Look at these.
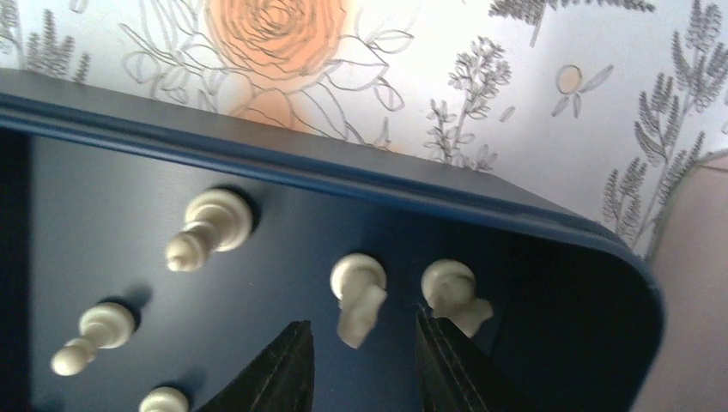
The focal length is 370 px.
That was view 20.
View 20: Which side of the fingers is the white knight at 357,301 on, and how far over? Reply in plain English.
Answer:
4mm left to line up with the white knight at 357,301.
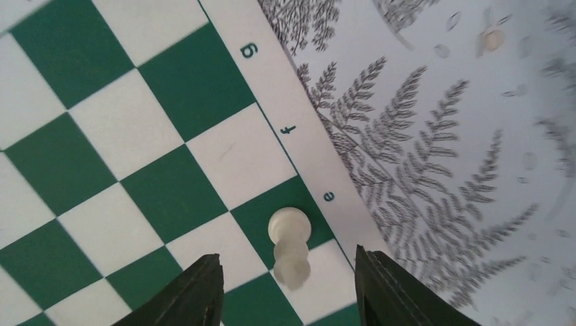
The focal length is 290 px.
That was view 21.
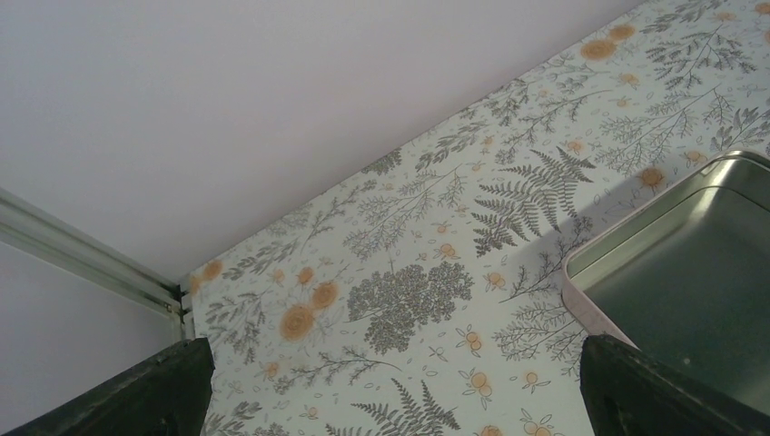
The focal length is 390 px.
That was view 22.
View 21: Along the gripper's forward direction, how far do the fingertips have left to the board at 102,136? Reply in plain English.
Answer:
It's 48mm.
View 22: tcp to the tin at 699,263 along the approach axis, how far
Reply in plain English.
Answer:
Looks like 209mm.
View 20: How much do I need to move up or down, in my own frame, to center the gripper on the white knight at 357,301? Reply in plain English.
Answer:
Estimate: 6mm up.
